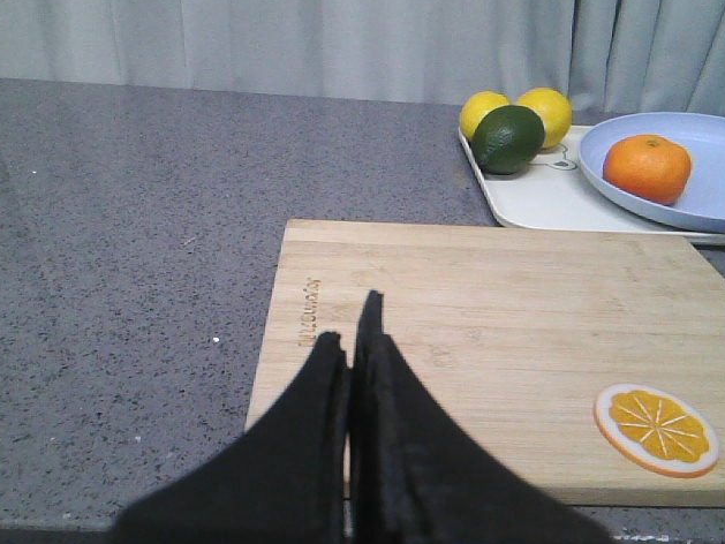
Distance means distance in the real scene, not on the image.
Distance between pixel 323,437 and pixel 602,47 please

Around 31.9 inches

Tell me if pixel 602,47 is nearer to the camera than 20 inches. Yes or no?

No

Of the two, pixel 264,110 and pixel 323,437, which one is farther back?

Pixel 264,110

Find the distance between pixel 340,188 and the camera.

Around 21.6 inches

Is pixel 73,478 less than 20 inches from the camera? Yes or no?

Yes

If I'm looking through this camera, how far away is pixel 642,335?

Around 14.2 inches

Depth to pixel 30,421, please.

Around 11.7 inches

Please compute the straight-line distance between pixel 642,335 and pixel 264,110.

Around 21.2 inches

